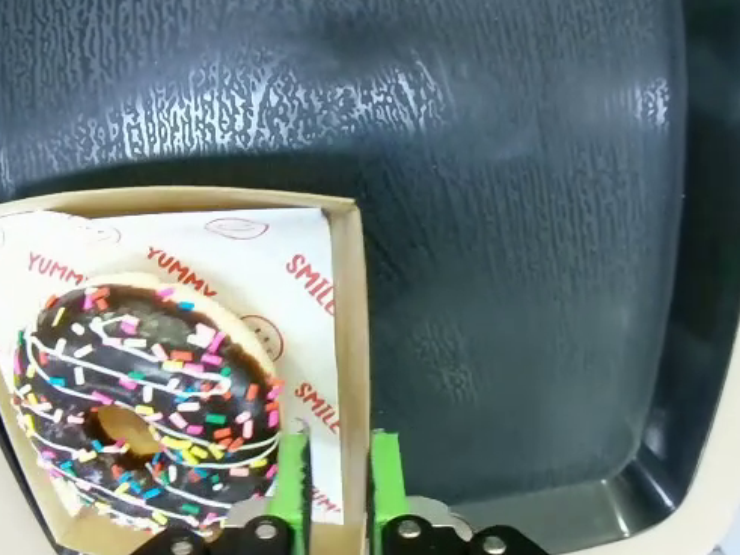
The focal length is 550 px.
If I'm looking through this camera, how far away is the surface at (718, 314)?
=> The depth is 7.2 inches.
If I'm looking through this camera, how far away is the surface at (486, 293)?
=> The depth is 7.5 inches.
If I'm looking through this camera, how far away is the surface at (359, 55)?
=> The depth is 6.3 inches.
If I'm looking through this camera, how far away is the surface at (535, 35)?
=> The depth is 6.4 inches.
